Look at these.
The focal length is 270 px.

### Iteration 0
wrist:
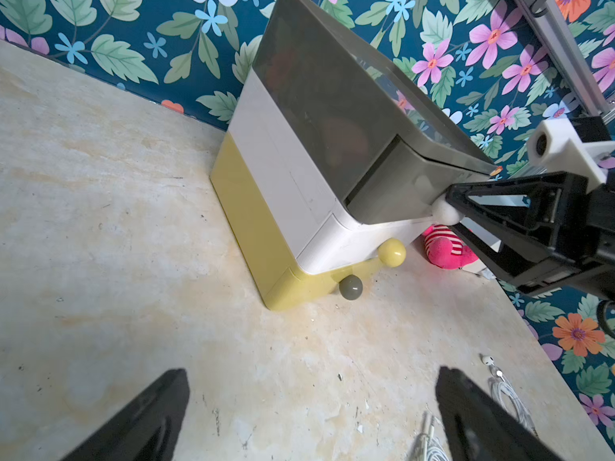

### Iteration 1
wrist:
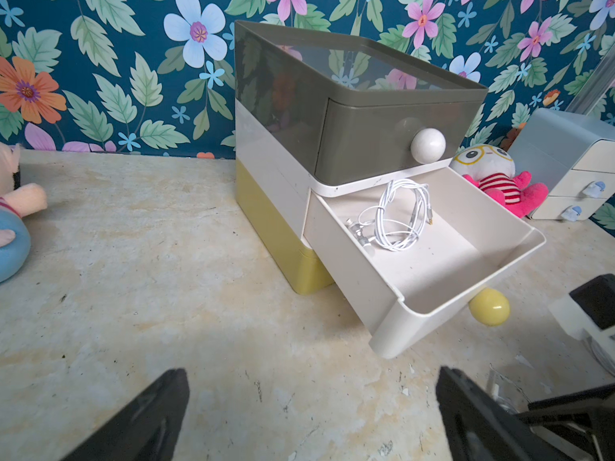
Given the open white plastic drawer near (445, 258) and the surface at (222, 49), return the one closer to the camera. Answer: The open white plastic drawer near (445, 258)
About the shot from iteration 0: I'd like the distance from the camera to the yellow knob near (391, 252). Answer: About 26.8 cm
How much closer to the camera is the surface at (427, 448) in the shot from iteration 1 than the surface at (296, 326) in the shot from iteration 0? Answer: 6.6 cm
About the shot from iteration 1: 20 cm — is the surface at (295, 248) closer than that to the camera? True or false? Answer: False
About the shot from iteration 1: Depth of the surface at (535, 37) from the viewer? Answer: About 51.8 cm
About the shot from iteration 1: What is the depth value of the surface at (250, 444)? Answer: About 21.2 cm
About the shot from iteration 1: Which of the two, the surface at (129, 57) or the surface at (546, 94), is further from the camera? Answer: The surface at (546, 94)
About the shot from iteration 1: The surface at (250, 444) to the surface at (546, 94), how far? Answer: About 85.5 cm
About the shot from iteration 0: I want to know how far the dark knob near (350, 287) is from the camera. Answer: About 30.8 cm
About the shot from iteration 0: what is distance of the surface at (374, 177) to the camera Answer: About 18.1 cm
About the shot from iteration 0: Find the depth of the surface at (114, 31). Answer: About 35.9 cm
